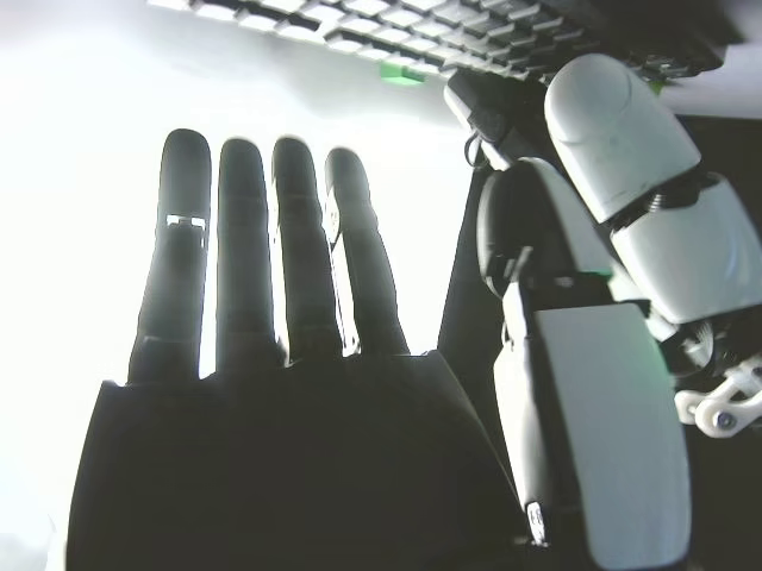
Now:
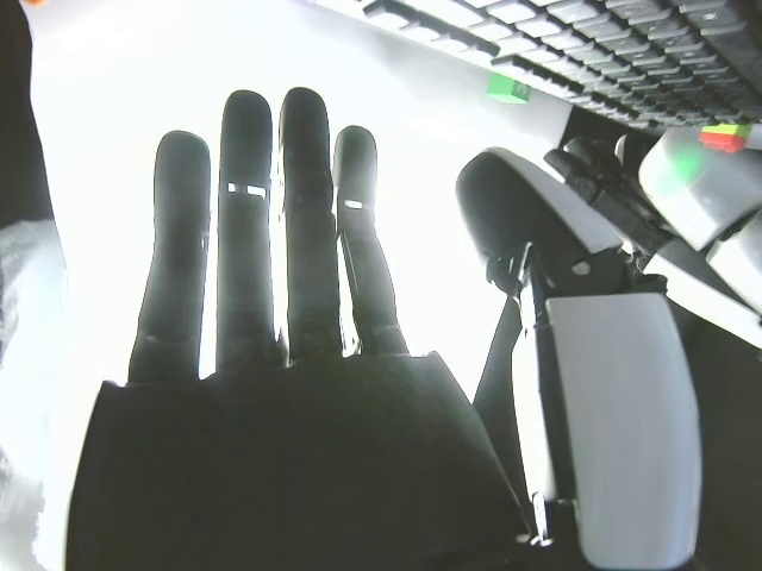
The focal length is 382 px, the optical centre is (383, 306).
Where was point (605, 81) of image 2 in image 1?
[452, 51]
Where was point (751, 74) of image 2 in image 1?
[588, 25]
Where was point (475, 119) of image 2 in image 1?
[380, 108]
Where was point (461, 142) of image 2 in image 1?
[368, 133]
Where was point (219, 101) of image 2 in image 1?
[81, 115]
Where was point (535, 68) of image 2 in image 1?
[373, 45]
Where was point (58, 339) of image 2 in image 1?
out of view
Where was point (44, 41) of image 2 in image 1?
out of view
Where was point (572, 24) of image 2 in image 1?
out of view
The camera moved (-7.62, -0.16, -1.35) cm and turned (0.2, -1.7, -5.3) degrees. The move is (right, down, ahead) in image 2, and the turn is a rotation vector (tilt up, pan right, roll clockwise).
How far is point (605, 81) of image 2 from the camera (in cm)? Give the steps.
In image 1: (452, 51)
Lens distortion: too large to triangulate
Estimated depth ≈ 22.1 cm
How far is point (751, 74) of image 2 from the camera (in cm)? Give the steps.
In image 1: (588, 25)
Lens distortion: too large to triangulate
Estimated depth ≈ 17.8 cm
